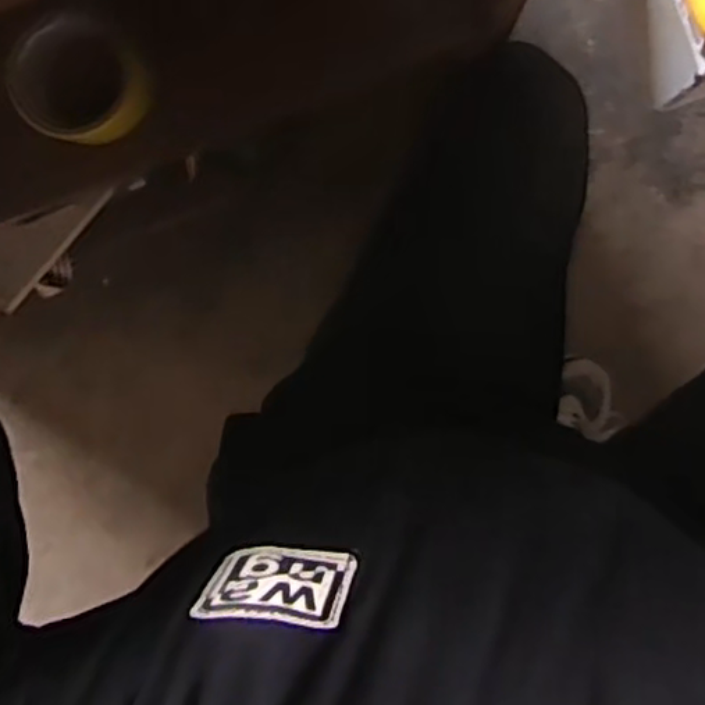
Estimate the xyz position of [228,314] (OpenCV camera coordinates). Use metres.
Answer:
(-0.165, -0.051, 1.216)

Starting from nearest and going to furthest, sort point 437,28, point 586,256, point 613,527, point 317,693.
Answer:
point 317,693 → point 613,527 → point 437,28 → point 586,256

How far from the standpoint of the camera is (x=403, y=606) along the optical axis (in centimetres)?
29.8

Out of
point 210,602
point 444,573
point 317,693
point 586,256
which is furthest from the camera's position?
point 586,256

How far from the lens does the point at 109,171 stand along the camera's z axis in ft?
3.363

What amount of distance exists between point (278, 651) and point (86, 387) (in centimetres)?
100.1

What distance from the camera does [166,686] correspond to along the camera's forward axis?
25.7 centimetres

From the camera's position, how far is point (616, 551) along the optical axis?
1.206 ft

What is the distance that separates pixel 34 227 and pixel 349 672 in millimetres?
862

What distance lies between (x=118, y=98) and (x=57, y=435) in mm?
668

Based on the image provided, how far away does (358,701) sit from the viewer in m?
0.261

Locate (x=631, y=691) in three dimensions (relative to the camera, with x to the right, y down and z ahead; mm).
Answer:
(85, 103, 278)

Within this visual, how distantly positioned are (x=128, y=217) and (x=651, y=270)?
682 mm

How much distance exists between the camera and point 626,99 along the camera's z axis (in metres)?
1.134

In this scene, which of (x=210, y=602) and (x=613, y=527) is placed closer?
(x=210, y=602)

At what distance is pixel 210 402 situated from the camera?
1.240 metres

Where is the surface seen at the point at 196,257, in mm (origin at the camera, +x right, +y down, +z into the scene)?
(-204, -125, 1194)

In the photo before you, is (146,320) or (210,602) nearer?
(210,602)

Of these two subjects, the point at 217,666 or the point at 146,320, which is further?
the point at 146,320

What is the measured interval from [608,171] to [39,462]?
33.21 inches

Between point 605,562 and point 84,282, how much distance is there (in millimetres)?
957

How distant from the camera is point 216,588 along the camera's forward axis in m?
0.300

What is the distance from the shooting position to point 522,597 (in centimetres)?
31.9
